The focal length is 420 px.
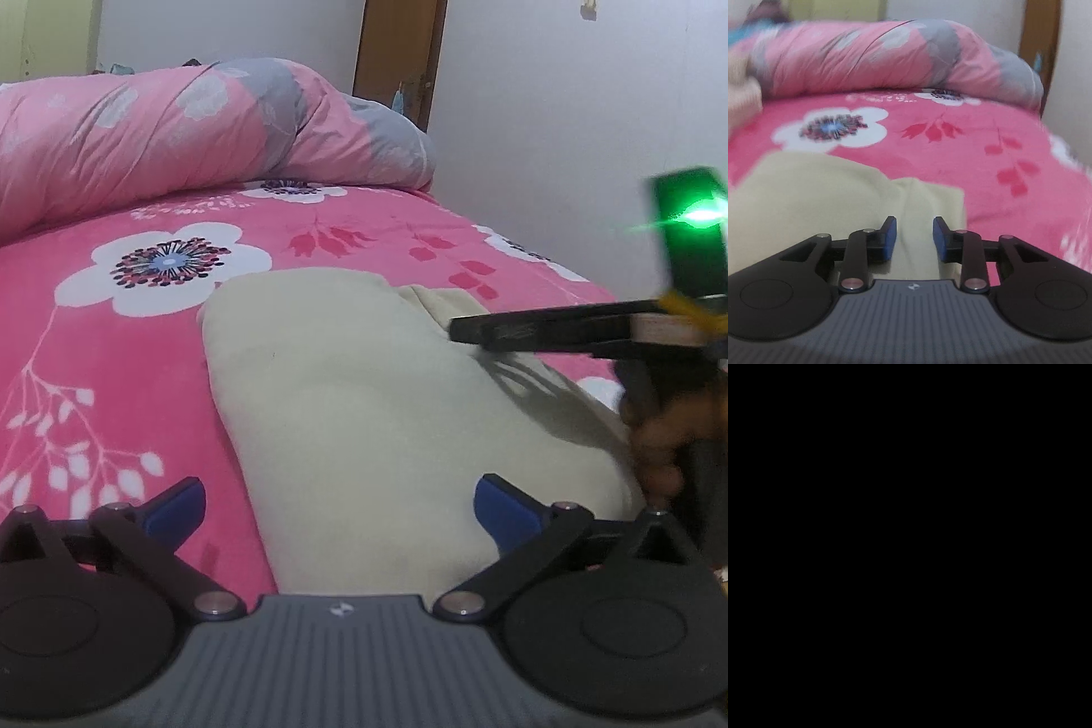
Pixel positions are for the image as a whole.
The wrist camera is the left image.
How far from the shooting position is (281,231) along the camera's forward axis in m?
0.537

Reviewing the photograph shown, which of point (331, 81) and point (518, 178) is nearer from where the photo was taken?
point (518, 178)

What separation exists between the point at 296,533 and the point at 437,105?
2.002 m

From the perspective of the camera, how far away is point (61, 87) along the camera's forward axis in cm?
42.0

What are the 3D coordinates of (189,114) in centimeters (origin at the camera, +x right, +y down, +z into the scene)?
(-26.9, -40.2, 53.1)

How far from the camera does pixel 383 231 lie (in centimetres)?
59.1

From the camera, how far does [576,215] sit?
1.201m

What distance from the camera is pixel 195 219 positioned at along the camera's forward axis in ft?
1.762

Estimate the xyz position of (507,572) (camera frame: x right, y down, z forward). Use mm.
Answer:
(28, 39, 68)

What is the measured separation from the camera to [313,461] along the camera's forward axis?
14.8 cm

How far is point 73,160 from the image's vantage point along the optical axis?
1.421ft

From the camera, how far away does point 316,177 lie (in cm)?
80.6

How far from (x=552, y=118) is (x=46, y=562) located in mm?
1606

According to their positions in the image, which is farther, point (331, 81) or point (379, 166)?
point (331, 81)

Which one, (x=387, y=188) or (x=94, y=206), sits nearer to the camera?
(x=94, y=206)

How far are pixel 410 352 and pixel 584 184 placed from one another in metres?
1.316

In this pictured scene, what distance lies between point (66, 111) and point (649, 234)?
1.396 m
